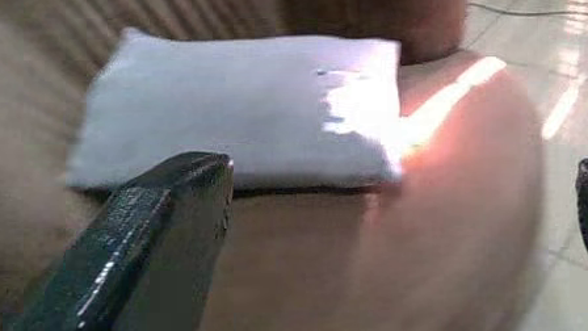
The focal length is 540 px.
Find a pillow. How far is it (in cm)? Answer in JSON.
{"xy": [302, 109], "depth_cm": 61.7}
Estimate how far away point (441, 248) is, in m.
0.591
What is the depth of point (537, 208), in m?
0.692
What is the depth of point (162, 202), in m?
0.074
